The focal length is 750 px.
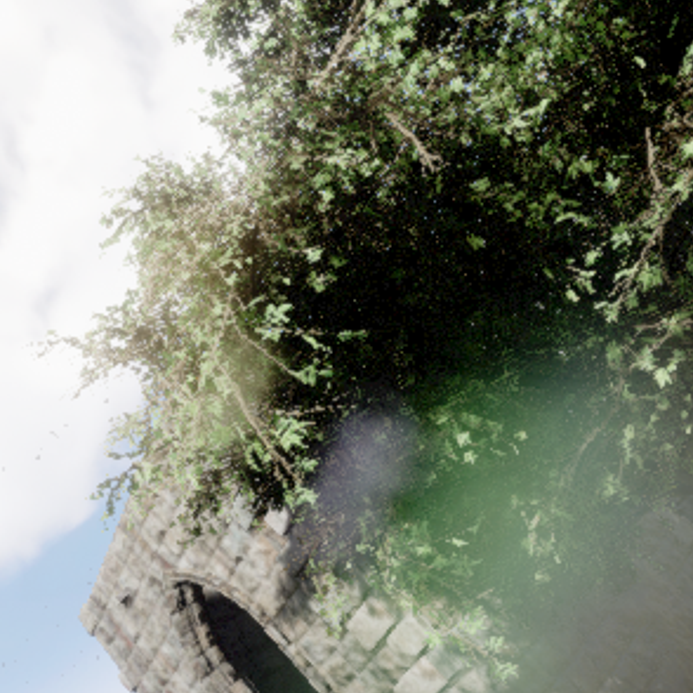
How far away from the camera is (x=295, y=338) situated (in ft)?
18.3

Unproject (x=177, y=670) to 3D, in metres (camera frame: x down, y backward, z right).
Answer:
(5.08, -11.06, -2.65)

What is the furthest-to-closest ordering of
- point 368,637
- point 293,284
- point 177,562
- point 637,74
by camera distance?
1. point 177,562
2. point 368,637
3. point 293,284
4. point 637,74

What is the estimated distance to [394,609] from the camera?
27.0 feet

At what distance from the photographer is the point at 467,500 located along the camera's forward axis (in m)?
7.22

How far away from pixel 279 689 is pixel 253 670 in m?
0.57

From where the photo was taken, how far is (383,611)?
8.28m

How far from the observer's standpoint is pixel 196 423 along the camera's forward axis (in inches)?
203

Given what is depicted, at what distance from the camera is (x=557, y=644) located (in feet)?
28.5

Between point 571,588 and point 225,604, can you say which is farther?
point 225,604

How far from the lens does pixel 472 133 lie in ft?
16.8

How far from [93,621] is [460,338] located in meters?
9.36

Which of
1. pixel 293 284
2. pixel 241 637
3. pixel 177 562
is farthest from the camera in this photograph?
pixel 241 637

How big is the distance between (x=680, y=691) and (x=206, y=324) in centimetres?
796

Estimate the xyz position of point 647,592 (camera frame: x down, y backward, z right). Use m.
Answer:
(3.39, -10.24, 4.02)

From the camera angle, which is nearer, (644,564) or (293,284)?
(293,284)

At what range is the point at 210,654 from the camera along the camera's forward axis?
10.7 meters

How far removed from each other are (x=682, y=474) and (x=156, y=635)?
26.0 feet

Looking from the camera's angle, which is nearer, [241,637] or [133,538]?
[133,538]

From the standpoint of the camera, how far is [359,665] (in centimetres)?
872

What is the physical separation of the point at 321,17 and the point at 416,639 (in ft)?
20.3

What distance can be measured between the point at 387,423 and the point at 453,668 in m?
3.64

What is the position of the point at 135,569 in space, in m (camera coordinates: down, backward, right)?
(3.50, -11.18, -3.31)
